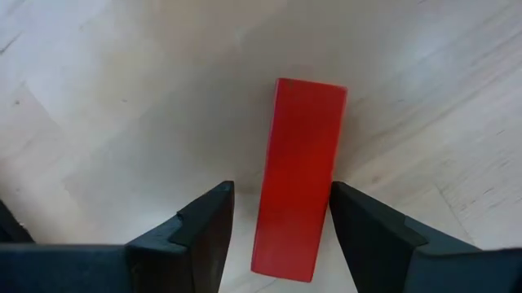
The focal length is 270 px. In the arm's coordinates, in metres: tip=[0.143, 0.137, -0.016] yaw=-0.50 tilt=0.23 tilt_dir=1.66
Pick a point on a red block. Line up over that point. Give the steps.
Red block: pixel (298, 176)
Spot straight below the gripper: (287, 194)
Gap right in the picture ≈ 0.004 m
Gap up in the picture ≈ 0.011 m
Picture right, in the arm's axes = (cos(yaw), sin(yaw)) = (cos(-0.50), sin(-0.50)) = (0.878, -0.479)
Picture up, in the arm's axes = (-sin(yaw), cos(yaw)) = (0.479, 0.878)
Move = gap right × picture right + gap up × picture up = 0.004 × (0.878, -0.479) + 0.011 × (0.479, 0.878) = (0.009, 0.008) m
Goal = tip + move = (0.143, 0.137) + (0.009, 0.008) = (0.152, 0.145) m
Distance to move = √(0.009² + 0.008²) = 0.012 m
Lined up before the move (within 0.02 m)? 0.012 < 0.02, so yes
